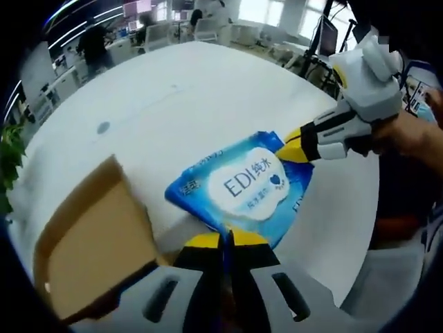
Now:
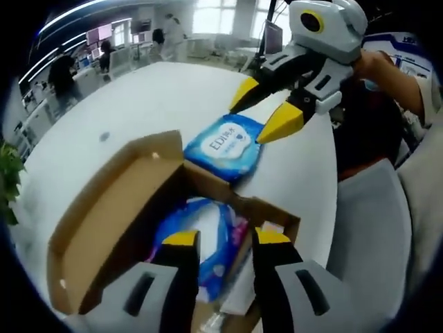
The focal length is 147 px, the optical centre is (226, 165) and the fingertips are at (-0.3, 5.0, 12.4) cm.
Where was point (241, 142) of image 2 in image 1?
[276, 191]
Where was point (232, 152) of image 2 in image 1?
[258, 207]
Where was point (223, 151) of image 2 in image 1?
[244, 203]
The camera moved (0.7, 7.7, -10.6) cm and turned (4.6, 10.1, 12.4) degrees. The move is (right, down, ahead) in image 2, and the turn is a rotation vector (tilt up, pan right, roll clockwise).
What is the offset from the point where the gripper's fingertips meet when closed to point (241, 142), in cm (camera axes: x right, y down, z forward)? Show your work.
Match in image 1: (276, 191)
Lens distortion: small
Corrected for the turn = (276, 191) rotated by (-4.6, -10.1, -12.4) degrees = (255, 193)
Disparity in y = 193 − 142 = 51 px
Pixels from centre = 193 − 165 = 28 px
Depth = (focal length × move down − pixels from centre × move ahead) ÷ disparity = (147 × 7.7 − 28 × (-10.6)) ÷ 51 = (1131.9 − (-296.8)) ÷ 51 = 1428.7 ÷ 51 = 28.0 cm
Right of the camera = (x − centre x) × depth ÷ focal length = (241 − 226) × 28.0 ÷ 147 = 2.9 cm
Down from the camera = (y − centre y) × depth ÷ focal length = (142 − 165) × 28.0 ÷ 147 = -4.4 cm
Offset = (right, down, depth) − fingertips = (2.9, -4.4, 28.0) − (-0.3, 5.0, 12.4) = (3.2, -9.4, 15.6) cm
If I closed now, would that point be between the fingertips? no
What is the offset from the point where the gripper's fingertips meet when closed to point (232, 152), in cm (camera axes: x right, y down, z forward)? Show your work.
Match in image 1: (258, 207)
Lens distortion: small
Corrected for the turn = (258, 207) rotated by (-4.6, -10.1, -12.4) degrees = (242, 214)
Disparity in y = 214 − 152 = 62 px
Pixels from centre = 214 − 165 = 49 px
Depth = (focal length × move down − pixels from centre × move ahead) ÷ disparity = (147 × 7.7 − 49 × (-10.6)) ÷ 62 = (1131.9 − (-519.4)) ÷ 62 = 1651.3 ÷ 62 = 26.6 cm
Right of the camera = (x − centre x) × depth ÷ focal length = (232 − 226) × 26.6 ÷ 147 = 1.1 cm
Down from the camera = (y − centre y) × depth ÷ focal length = (152 − 165) × 26.6 ÷ 147 = -2.4 cm
Offset = (right, down, depth) − fingertips = (1.1, -2.4, 26.6) − (-0.3, 5.0, 12.4) = (1.4, -7.4, 14.2) cm
If I closed now, would that point be between the fingertips? no
